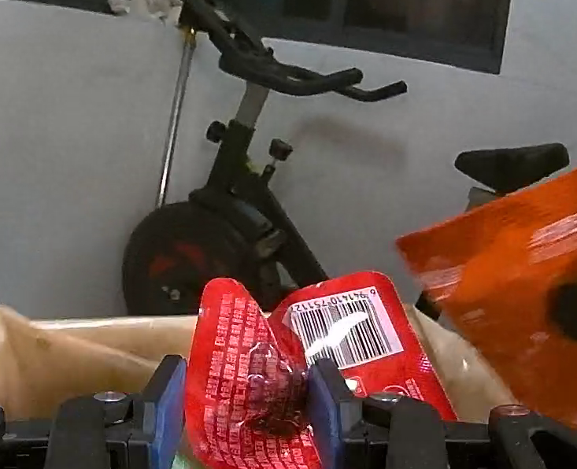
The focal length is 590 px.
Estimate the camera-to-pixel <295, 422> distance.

Close to 0.14 m.

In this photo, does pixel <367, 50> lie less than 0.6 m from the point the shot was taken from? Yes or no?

No.

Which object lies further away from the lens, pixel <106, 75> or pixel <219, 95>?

I'd go with pixel <219, 95>.

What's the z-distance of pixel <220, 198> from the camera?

I'd say 1.39 m.

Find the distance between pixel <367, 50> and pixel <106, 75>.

I get 0.69 m.

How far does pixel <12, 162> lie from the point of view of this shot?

I'd say 1.21 m.

